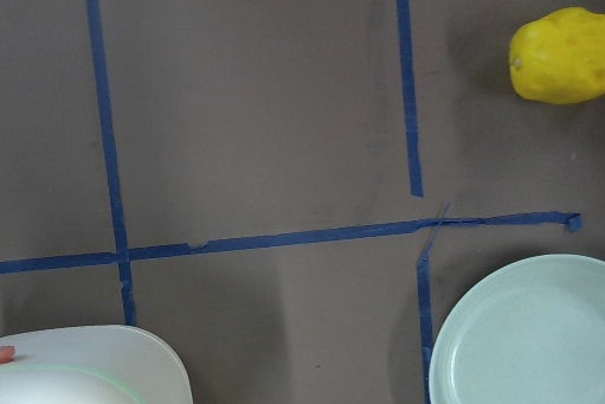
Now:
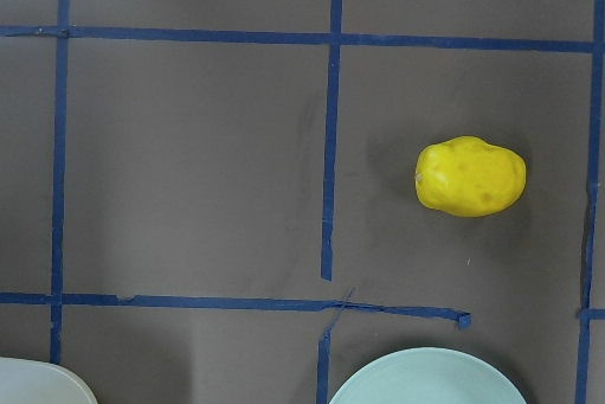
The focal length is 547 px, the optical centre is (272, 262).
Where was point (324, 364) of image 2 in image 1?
[426, 290]
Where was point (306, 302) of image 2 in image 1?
[397, 224]
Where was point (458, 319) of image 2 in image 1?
[568, 221]
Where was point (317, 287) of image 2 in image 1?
[409, 206]
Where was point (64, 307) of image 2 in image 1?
[132, 264]
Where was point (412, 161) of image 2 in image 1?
[500, 49]
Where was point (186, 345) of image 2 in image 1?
[271, 288]
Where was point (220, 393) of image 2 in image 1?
[315, 336]
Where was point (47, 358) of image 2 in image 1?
[122, 321]
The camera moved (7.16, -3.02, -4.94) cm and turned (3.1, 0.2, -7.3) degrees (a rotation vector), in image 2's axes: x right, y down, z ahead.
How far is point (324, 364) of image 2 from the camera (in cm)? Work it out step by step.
Same point in image 1: (426, 290)
Lens distortion: small
With the camera's turn undone = (426, 290) rotated by (-3.1, -0.2, 7.3) degrees = (418, 339)
Parallax in x = 418 - 324 = 94 px
Pixels from centre = 418 - 272 = 146 px
Depth = (focal length × move right - pixels from centre × move ahead) / parallax = (547 × 7.16 - 146 × (-4.94)) / 94 = (3916.52 - (-721.24)) / 94 = 4637.76 / 94 = 49.3 cm
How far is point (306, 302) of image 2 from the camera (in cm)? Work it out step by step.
Same point in image 1: (397, 224)
Lens distortion: small
With the camera's turn undone = (397, 224) rotated by (-3.1, -0.2, 7.3) degrees = (397, 270)
Parallax in x = 397 - 306 = 91 px
Pixels from centre = 397 - 272 = 125 px
Depth = (focal length × move right - pixels from centre × move ahead) / parallax = (547 × 7.16 - 125 × (-4.94)) / 91 = (3916.52 - (-617.5)) / 91 = 4534.02 / 91 = 49.8 cm
